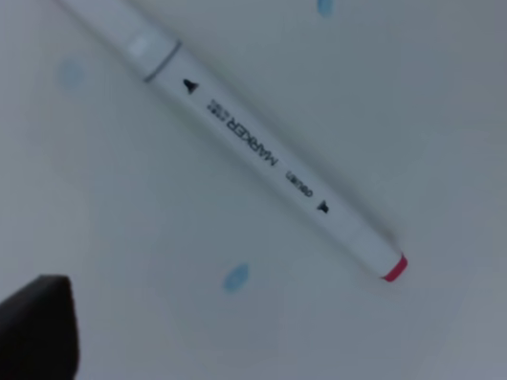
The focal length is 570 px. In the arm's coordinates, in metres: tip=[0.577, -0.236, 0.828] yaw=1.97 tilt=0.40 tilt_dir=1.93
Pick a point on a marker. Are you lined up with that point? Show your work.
Marker: at (154, 52)
Where the gripper would land: (186, 146)
Gap right in the image: about -0.009 m
Gap up in the image: about 0.035 m
Image right, in the arm's axes = (cos(yaw), sin(yaw)) = (cos(1.97), sin(1.97)) = (-0.389, 0.921)
Image up, in the arm's axes = (-sin(yaw), cos(yaw)) = (-0.921, -0.389)
Move = gap right * image right + gap up * image up = -0.009 * (-0.389, 0.921) + 0.035 * (-0.921, -0.389) = (-0.029, -0.022) m
Target = tip + move = (0.577, -0.236) + (-0.029, -0.022) = (0.548, -0.258) m
Distance to move = sqrt((-0.029)^2 + (-0.022)^2) = 0.036 m
Lined up (within 0.02 m)? 0.036 >= 0.02, so no
